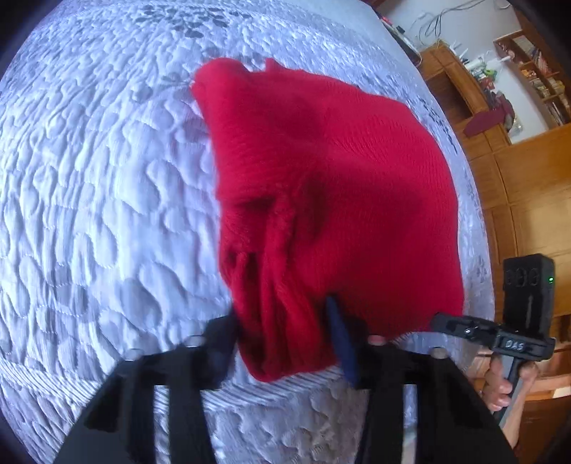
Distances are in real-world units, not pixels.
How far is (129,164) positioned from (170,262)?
0.248 feet

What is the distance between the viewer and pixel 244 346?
10.4 cm

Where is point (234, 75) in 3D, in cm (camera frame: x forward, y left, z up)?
(11.6, 3.5, 11.6)

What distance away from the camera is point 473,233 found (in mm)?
365

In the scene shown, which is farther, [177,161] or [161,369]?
[177,161]

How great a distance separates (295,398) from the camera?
0.132 metres

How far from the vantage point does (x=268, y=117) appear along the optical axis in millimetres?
124

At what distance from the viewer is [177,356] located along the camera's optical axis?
65 mm

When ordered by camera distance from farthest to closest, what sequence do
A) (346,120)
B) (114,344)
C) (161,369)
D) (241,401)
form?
1. (346,120)
2. (241,401)
3. (114,344)
4. (161,369)

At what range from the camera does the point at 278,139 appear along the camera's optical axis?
118 mm

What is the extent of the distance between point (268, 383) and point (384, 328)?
0.302 ft

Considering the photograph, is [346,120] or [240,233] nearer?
[240,233]

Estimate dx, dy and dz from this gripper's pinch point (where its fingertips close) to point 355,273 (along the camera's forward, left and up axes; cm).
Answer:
(0.1, -4.5, 1.5)

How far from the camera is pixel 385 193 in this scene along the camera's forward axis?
14.2cm

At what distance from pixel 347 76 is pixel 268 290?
0.341 m

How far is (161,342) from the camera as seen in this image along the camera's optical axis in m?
0.105

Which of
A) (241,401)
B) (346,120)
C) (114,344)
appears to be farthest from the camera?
(346,120)

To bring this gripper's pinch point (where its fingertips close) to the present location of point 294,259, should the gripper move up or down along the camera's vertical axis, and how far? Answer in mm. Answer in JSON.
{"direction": "up", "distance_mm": 26}

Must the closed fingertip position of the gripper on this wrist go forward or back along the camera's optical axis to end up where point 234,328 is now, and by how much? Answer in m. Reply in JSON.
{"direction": "back", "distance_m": 0.034}

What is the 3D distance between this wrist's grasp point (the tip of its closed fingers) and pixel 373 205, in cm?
8.5

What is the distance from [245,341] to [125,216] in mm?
104

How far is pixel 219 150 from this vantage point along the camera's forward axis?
0.115m

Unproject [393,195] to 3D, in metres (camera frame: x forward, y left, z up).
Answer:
(0.145, -0.080, 0.035)

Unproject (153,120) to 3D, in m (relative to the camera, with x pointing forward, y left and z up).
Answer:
(0.127, 0.101, 0.094)

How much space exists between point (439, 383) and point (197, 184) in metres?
0.162

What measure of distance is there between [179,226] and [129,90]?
144 millimetres

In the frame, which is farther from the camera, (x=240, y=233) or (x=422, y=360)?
(x=240, y=233)
